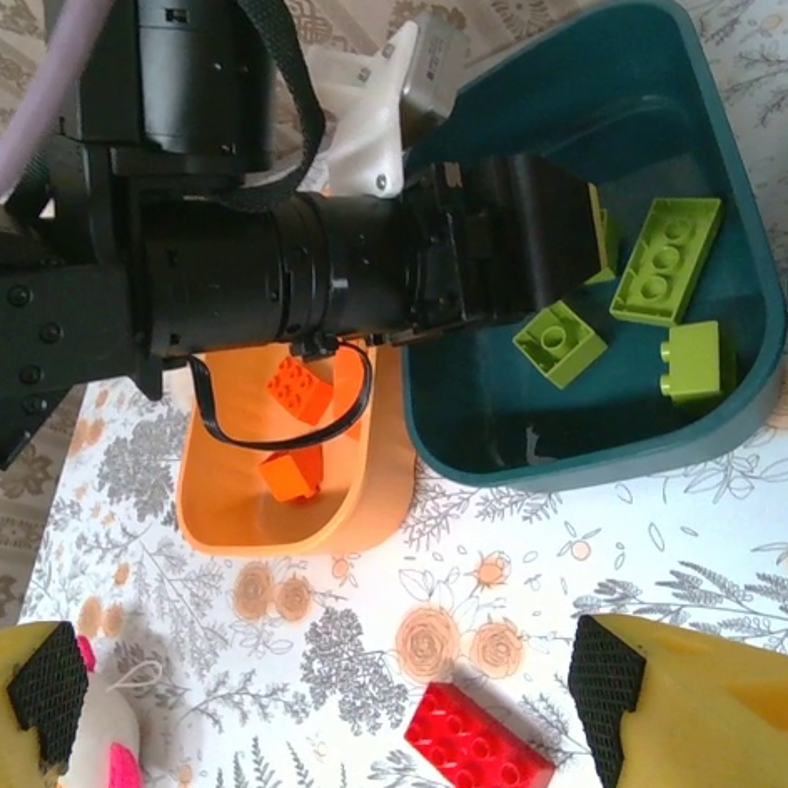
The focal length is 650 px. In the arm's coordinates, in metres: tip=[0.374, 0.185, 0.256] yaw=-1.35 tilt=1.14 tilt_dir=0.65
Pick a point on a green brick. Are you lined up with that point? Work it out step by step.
Green brick: pixel (666, 262)
Where the gripper would land if lowered straight down: (750, 723)
Error right in the picture ~ 0.033 m (measured in the arm's xy plane; from this camera angle, the point appears left of the landing spot)
Error up in the picture ~ 0.200 m
Picture right, in the arm's axes = (cos(yaw), sin(yaw)) = (cos(-1.35), sin(-1.35)) = (0.219, -0.976)
Picture up, in the arm's axes = (-sin(yaw), cos(yaw)) = (0.976, 0.219)
Move = error right * picture right + error up * picture up = 0.033 * (0.219, -0.976) + 0.200 * (0.976, 0.219) = (0.202, 0.012) m
New position = tip + move = (0.374, 0.185) + (0.202, 0.012) = (0.576, 0.197) m
Length of the move = sqrt(0.202**2 + 0.012**2) = 0.202 m
Lined up (within 0.02 m)? 0.202 >= 0.02, so no
